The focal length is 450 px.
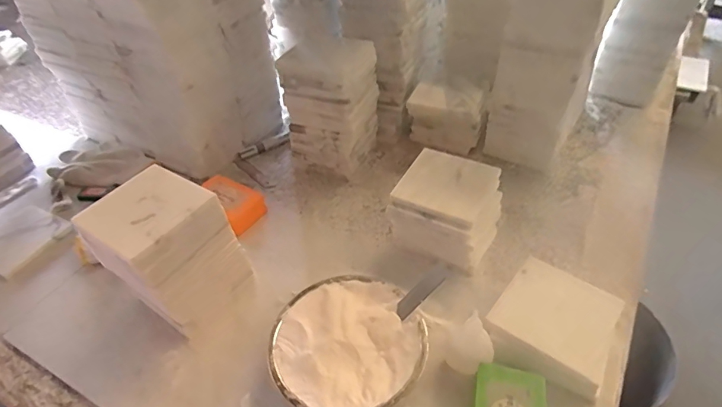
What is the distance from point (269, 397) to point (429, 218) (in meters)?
0.249

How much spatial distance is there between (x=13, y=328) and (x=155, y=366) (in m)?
0.204

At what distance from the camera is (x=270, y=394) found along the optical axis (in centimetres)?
44.4

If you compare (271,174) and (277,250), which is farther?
(271,174)

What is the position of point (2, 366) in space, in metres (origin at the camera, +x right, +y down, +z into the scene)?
(-0.401, 0.183, 0.508)

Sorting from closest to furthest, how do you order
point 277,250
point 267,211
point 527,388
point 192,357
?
point 527,388 → point 192,357 → point 277,250 → point 267,211

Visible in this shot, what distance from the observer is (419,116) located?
27.12 inches

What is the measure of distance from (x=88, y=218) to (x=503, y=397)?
1.397ft

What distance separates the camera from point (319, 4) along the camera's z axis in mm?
693

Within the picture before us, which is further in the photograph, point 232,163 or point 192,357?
point 232,163

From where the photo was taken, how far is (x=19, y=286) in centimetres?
58.4

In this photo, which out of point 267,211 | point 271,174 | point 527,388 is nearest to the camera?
point 527,388

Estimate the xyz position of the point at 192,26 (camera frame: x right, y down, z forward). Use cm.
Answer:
(-23.1, -24.2, 62.0)

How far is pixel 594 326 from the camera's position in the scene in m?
0.434

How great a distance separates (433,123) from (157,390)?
0.504m

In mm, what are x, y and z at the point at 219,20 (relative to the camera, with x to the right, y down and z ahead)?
(-199, -257, 637)

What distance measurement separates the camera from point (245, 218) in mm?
614

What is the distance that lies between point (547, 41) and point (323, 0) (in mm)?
334

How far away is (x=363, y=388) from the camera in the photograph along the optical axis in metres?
0.411

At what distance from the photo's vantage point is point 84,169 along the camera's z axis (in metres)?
0.715

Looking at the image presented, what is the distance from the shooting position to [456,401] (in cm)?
45.6

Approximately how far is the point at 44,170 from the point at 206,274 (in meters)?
0.491

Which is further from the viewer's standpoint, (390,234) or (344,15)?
(344,15)
